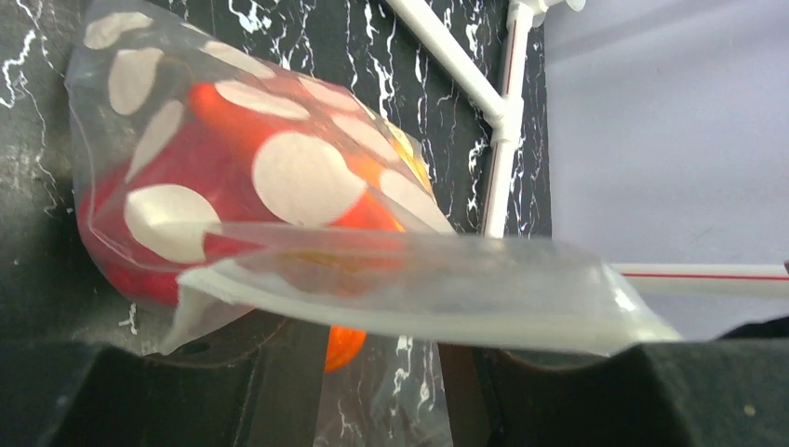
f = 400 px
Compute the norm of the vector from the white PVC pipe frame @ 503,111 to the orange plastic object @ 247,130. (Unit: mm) about 408 mm
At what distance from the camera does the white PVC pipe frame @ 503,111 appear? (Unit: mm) about 469 mm
